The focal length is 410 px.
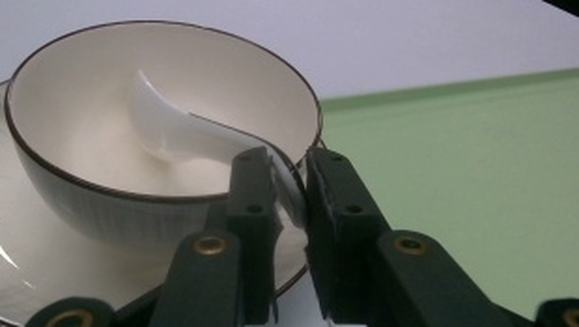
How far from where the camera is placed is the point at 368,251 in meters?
0.07

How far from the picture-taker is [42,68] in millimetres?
149

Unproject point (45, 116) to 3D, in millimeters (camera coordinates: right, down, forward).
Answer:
(-93, -18, 145)

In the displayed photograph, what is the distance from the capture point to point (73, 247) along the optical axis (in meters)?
0.17

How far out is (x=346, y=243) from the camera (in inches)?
2.97

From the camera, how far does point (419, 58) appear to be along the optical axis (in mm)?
407

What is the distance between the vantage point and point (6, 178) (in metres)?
0.18

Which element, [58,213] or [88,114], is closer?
[58,213]

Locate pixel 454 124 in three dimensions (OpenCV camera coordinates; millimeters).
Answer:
(124, -30, 320)

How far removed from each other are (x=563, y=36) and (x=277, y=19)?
0.39 meters

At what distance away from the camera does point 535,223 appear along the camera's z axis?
254 millimetres

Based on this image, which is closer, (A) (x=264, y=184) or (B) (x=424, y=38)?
(A) (x=264, y=184)

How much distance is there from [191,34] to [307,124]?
0.258ft

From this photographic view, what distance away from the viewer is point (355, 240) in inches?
2.97

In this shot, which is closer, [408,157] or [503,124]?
[408,157]

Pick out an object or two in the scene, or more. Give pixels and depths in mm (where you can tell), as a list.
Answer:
- white spoon (178,124)
- bowl (86,120): 165 mm

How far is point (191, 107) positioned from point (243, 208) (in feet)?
0.43

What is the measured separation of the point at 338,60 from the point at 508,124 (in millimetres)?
146
